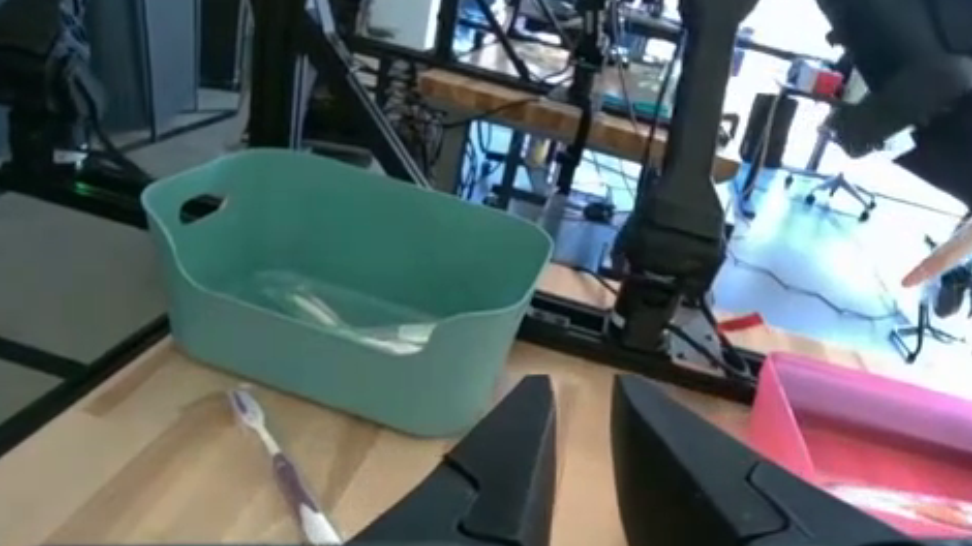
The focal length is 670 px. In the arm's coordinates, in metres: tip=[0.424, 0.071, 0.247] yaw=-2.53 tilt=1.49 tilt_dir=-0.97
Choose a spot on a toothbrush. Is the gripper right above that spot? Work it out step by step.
Toothbrush: pixel (317, 528)
Spot straight below the gripper: below the image
Gap right in the image ≈ -0.091 m
Gap up in the image ≈ 0.201 m
Image right, in the arm's axes = (cos(yaw), sin(yaw)) = (cos(-2.53), sin(-2.53)) = (-0.819, -0.574)
Image up, in the arm's axes = (-sin(yaw), cos(yaw)) = (0.574, -0.819)
Move = gap right × image right + gap up × image up = -0.091 × (-0.819, -0.574) + 0.201 × (0.574, -0.819) = (0.190, -0.112) m
Goal = tip + move = (0.424, 0.071) + (0.190, -0.112) = (0.614, -0.041) m
Distance to move = √(0.190² + (-0.112)²) = 0.221 m
Lined up (within 0.02 m)? 0.221 ≥ 0.02, so no
